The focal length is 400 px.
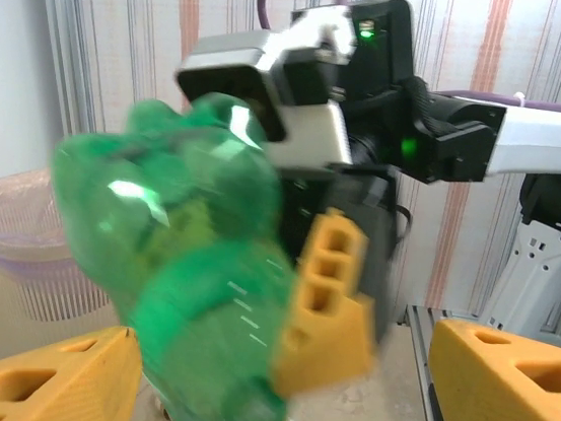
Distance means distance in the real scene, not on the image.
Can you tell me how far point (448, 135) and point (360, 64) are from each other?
80 millimetres

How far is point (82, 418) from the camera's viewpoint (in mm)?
71

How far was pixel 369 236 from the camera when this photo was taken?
0.145 metres

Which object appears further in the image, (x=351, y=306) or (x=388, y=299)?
(x=388, y=299)

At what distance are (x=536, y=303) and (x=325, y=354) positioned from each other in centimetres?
42.5

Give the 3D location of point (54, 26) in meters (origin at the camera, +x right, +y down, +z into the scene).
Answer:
(-0.432, -0.351, 0.732)

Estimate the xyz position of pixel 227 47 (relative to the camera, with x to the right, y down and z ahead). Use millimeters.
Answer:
(-21, -66, 157)

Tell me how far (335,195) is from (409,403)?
581mm

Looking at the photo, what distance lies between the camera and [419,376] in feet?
2.199

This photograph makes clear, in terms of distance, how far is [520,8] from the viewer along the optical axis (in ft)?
2.011

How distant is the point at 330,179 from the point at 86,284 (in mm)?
386

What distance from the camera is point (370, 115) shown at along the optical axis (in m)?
0.251

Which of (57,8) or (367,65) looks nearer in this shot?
(367,65)

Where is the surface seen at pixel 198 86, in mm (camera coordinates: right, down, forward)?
(-35, -52, 165)

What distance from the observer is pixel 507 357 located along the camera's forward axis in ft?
0.235

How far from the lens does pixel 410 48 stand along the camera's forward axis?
9.64 inches

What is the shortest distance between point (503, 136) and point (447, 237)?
1.682ft

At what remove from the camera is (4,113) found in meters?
0.717

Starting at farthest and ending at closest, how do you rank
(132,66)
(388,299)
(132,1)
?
(132,66) → (132,1) → (388,299)

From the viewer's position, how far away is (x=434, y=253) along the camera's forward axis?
2.607ft

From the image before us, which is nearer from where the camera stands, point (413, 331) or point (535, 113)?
point (535, 113)

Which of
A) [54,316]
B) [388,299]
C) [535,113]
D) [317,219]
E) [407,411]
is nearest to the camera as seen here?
[388,299]

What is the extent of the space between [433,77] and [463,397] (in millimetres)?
692
